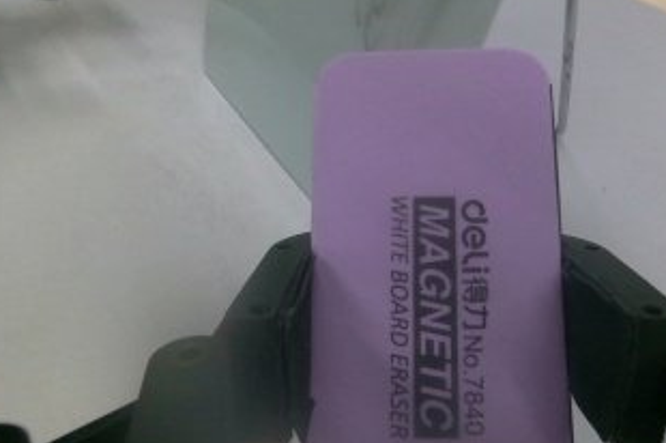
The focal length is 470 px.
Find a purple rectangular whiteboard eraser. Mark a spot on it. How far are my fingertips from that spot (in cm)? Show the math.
Where the fingertips would meet: pixel (427, 265), depth: about 11.2 cm
Purple rectangular whiteboard eraser: pixel (443, 411), depth: about 8.6 cm
Ahead = object depth - fingertip depth = 8.6 - 11.2 = -2.6 cm
Right of the fingertips: about 0.1 cm
Down from the fingertips: about 2.5 cm
Straight-line distance = sqrt(ahead^2 + right^2 + down^2) = sqrt((-2.6)^2 + 0.1^2 + 2.5^2) = 3.6 cm
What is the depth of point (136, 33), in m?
0.359
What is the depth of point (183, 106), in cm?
30.4
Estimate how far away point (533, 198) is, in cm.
8.6
